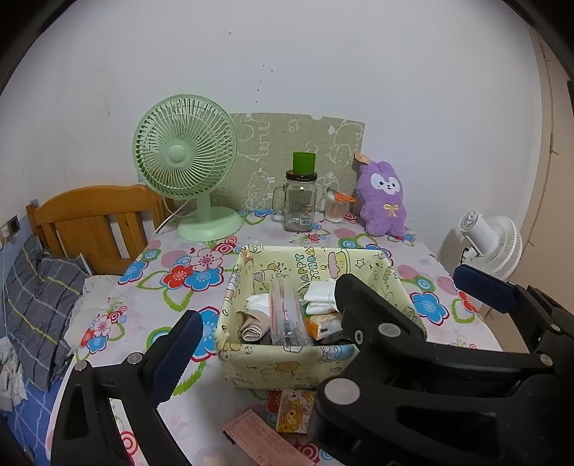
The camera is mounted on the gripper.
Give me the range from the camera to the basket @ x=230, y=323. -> 18.6cm.
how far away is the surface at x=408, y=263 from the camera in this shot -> 43.5cm.
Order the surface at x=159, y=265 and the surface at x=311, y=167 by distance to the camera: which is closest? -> The surface at x=159, y=265.
